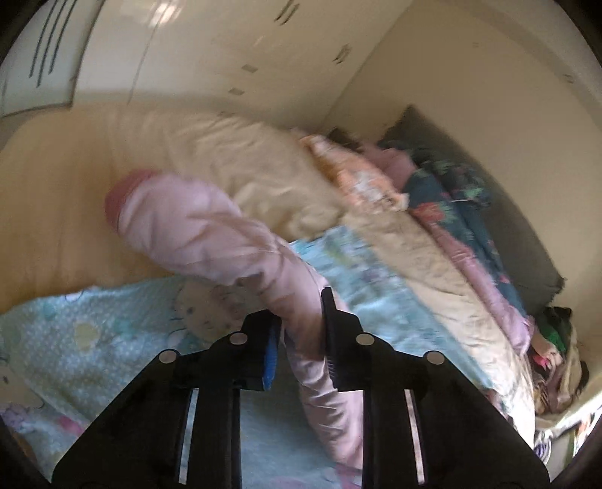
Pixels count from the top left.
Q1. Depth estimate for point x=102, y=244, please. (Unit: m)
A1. 0.181 m

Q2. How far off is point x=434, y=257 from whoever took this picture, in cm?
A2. 81.5 cm

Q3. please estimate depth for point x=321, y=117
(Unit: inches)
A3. 90.7 in

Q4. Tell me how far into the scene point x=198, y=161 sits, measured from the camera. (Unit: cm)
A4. 38.7 cm

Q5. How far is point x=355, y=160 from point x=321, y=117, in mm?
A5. 1744 mm

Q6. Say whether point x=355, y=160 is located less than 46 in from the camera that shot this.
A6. yes

